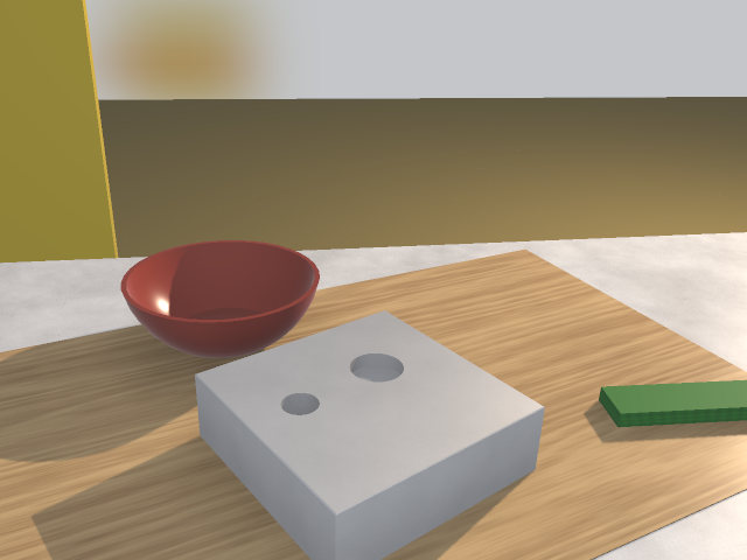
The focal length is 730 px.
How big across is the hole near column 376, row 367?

1 in

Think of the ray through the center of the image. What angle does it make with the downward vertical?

65°

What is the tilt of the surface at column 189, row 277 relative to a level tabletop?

58°

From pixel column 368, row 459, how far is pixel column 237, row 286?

9 in

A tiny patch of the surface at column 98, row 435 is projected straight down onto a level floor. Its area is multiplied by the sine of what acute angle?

90°

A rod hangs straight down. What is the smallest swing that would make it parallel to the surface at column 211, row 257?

21°

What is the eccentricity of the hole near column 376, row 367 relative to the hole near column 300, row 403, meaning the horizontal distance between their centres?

2 in

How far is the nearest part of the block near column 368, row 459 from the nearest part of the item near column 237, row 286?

1 in

